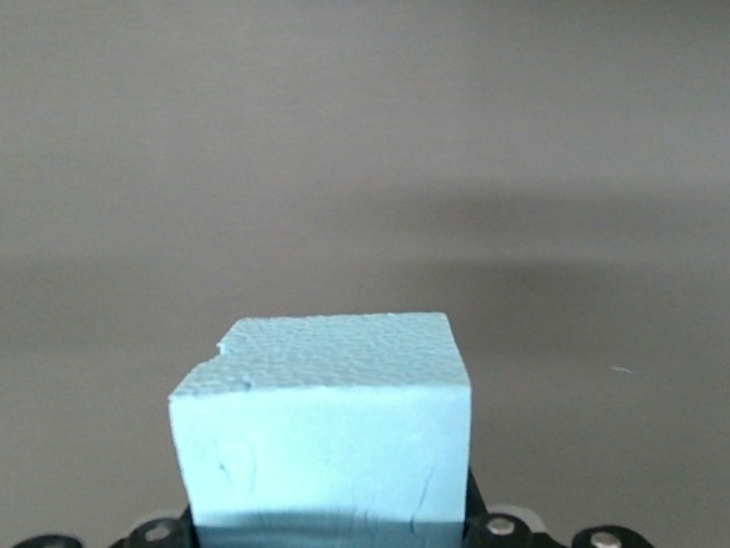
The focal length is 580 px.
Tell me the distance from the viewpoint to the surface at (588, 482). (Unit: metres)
Around 0.466 metres.
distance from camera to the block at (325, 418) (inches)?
Around 4.3 inches.
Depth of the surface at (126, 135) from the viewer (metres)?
Around 0.393 metres.
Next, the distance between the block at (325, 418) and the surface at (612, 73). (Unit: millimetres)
Around 348 millimetres.
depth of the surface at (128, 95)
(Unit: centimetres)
Around 38.5 centimetres.
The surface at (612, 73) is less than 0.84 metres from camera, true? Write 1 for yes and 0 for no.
1
